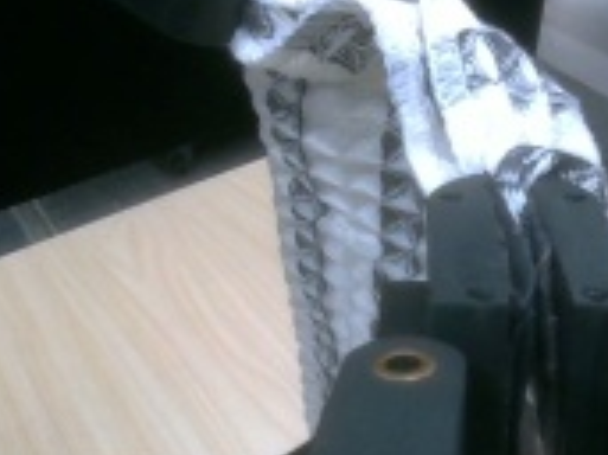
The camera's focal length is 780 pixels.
Camera distance of the point at column 577, row 51? 212 cm.
Camera distance of the point at column 481, row 378? 8 cm.
Camera distance of the point at column 129, row 37? 136 cm.
Camera distance of the point at column 236, row 140? 162 cm.
Camera distance of the point at column 424, row 5? 12 cm.
